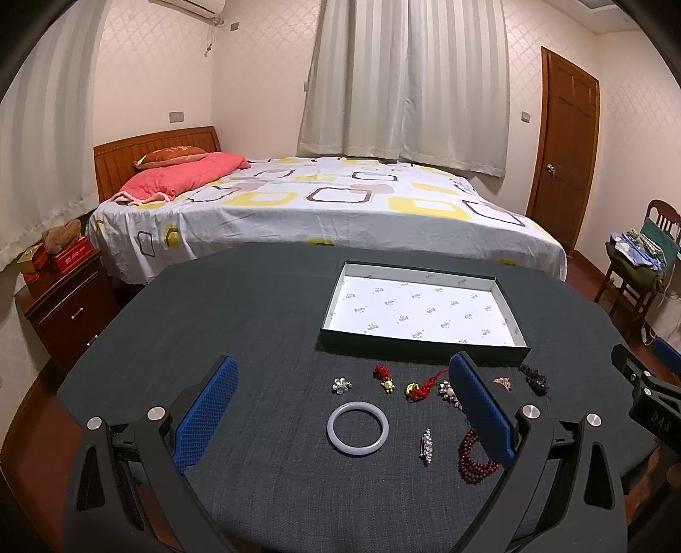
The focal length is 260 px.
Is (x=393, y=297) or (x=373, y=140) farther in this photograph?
(x=373, y=140)

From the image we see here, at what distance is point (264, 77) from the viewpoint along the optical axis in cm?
158.1

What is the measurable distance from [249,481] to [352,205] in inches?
28.64

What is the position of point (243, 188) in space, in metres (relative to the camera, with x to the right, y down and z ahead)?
(-0.423, -0.404, 0.995)

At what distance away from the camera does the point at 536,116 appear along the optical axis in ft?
4.61

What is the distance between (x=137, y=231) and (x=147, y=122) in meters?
1.06

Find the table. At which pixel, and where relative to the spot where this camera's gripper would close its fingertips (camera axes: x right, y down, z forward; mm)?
(264, 306), offset (-142, 6, 321)

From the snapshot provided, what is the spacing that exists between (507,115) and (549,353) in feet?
6.79

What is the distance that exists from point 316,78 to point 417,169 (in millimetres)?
1063

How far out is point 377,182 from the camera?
1.08 meters

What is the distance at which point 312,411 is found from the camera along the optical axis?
0.925 feet

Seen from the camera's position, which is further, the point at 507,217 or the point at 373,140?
the point at 373,140

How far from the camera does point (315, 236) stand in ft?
2.41

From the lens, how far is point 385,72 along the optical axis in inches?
56.80

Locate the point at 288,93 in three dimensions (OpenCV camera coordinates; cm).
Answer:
(-44.6, -154.1, 166.5)

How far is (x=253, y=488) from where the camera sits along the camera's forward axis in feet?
0.63

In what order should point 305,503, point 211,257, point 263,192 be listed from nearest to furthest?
point 305,503 < point 211,257 < point 263,192

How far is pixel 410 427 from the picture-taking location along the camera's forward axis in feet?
0.86
